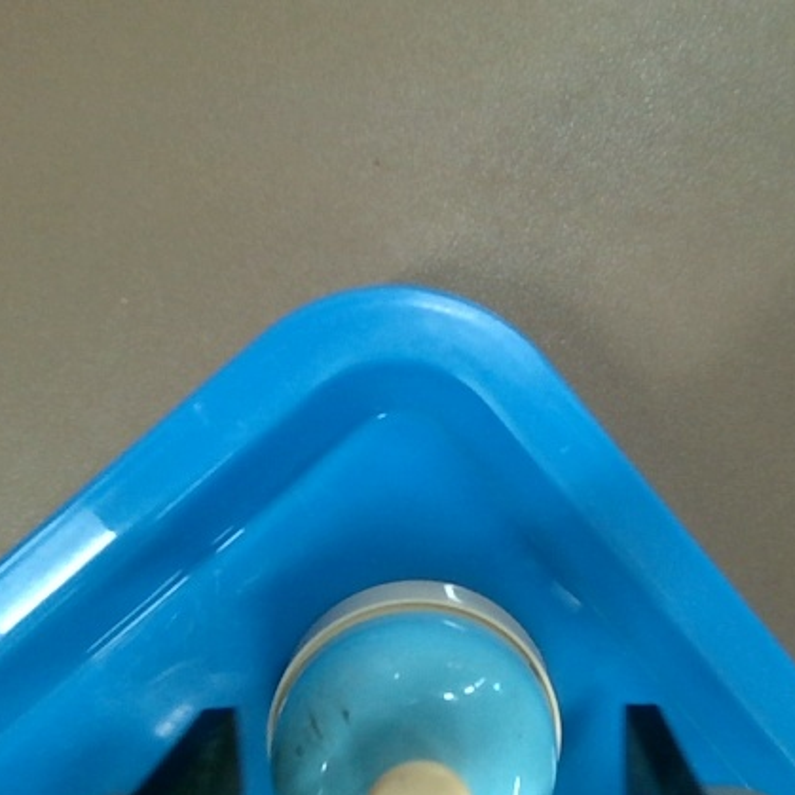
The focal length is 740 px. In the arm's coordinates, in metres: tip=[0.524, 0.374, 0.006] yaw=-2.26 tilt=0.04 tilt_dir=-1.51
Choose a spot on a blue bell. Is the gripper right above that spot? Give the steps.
Blue bell: at (416, 737)
Spot straight below the gripper: (430, 725)
Error right in the image ~ -0.002 m
Error up in the image ~ 0.012 m
Image right, in the arm's axes = (cos(yaw), sin(yaw)) = (cos(-2.26), sin(-2.26)) = (-0.636, -0.772)
Image up, in the arm's axes = (-sin(yaw), cos(yaw)) = (0.772, -0.636)
Move = error right * image right + error up * image up = -0.002 * (-0.636, -0.772) + 0.012 * (0.772, -0.636) = (0.011, -0.006) m
Goal = tip + move = (0.524, 0.374) + (0.011, -0.006) = (0.535, 0.368) m
Distance to move = sqrt(0.011**2 + (-0.006)**2) = 0.013 m
Lined up (within 0.02 m)? 0.013 < 0.02, so yes
